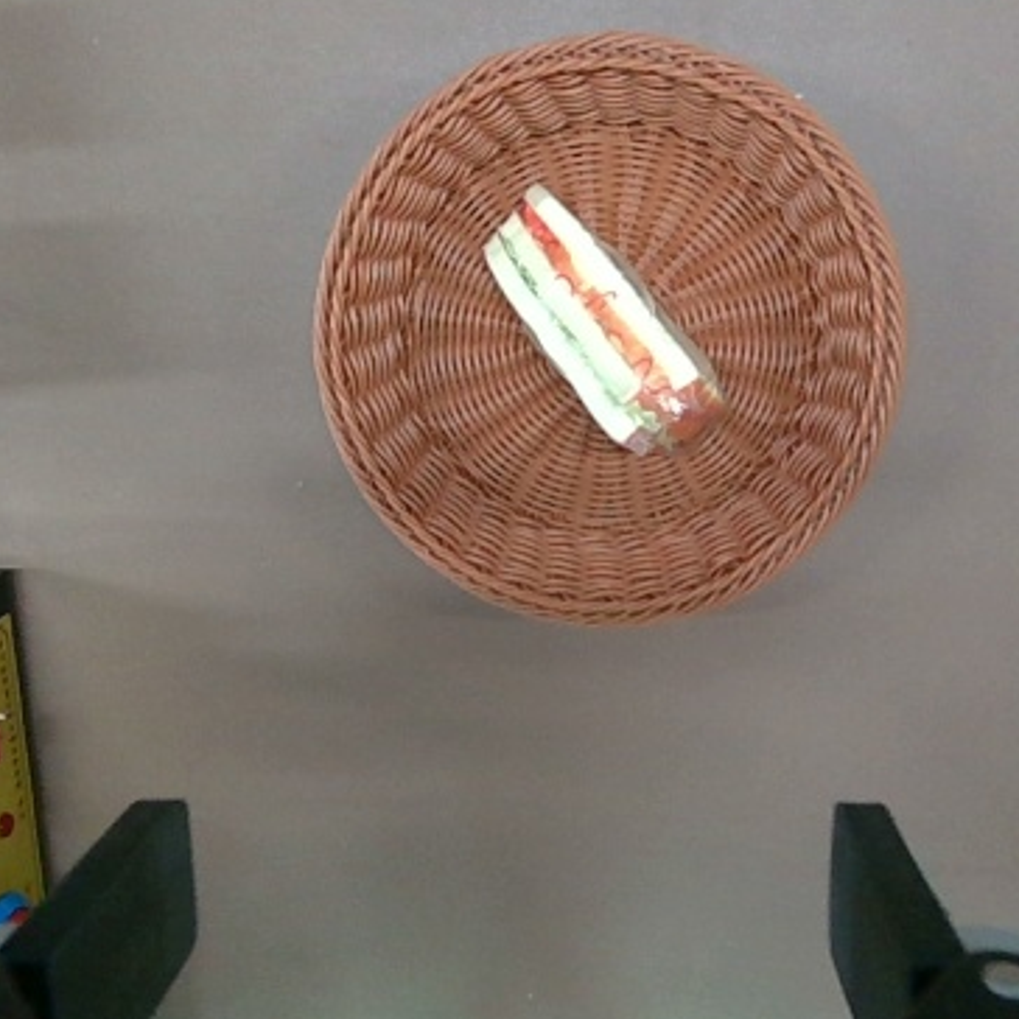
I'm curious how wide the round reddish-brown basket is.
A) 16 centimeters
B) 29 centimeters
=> B) 29 centimeters
